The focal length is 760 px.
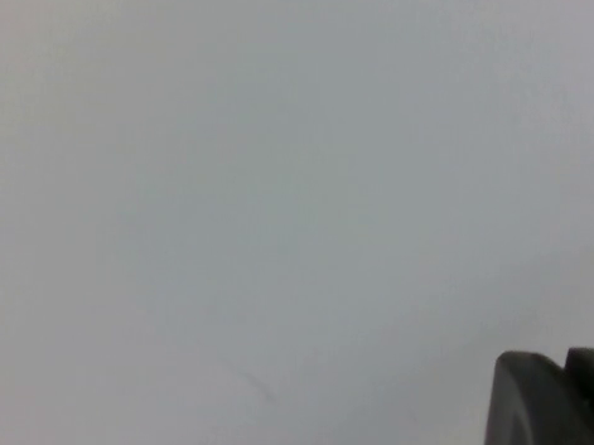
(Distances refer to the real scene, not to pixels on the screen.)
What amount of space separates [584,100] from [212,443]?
0.652 ft

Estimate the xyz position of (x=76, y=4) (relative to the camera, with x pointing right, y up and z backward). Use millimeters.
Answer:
(-77, 76, -264)

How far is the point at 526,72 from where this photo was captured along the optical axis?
0.282 metres

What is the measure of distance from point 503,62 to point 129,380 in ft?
0.613

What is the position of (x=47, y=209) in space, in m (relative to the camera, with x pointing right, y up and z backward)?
(-0.095, 0.005, -0.289)

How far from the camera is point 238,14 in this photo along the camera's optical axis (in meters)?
0.271

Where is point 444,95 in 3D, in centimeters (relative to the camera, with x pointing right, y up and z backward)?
(5.4, 4.7, -28.3)

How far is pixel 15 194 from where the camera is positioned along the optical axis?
28.9 centimetres

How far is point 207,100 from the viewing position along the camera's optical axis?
0.929 feet

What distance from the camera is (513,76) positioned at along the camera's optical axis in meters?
0.282

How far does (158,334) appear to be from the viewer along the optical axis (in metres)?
0.301

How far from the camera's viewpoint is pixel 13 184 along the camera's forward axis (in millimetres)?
289

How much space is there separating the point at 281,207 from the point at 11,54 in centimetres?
11.2

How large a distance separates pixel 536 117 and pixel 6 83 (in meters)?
0.193

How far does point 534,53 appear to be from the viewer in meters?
0.280

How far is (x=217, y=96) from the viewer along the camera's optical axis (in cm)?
28.3

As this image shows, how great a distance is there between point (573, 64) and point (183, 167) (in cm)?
14.6

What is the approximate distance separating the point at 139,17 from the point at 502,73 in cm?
13.1
